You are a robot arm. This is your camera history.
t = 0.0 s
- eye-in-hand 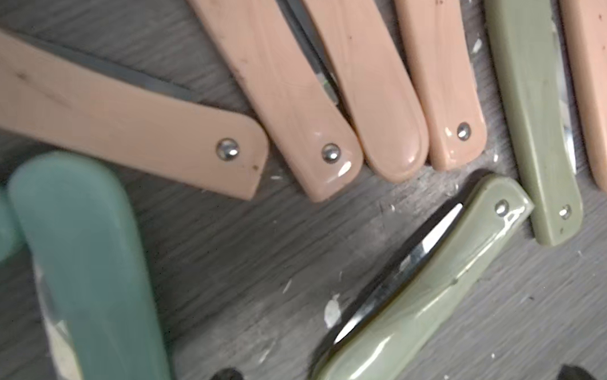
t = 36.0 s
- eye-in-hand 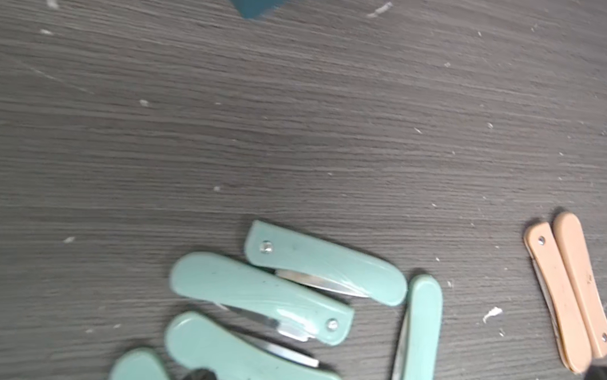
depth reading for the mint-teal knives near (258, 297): 21.7 centimetres
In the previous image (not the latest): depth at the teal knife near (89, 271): 11.3 centimetres
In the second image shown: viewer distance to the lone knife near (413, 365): 22.3 centimetres
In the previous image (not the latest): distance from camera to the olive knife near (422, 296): 12.9 centimetres
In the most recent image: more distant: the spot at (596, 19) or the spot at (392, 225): the spot at (596, 19)
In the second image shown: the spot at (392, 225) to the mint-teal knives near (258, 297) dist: 9.0 centimetres
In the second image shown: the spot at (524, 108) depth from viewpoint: 27.5 centimetres
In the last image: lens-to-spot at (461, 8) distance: 28.0 centimetres
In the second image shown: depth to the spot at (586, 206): 26.9 centimetres
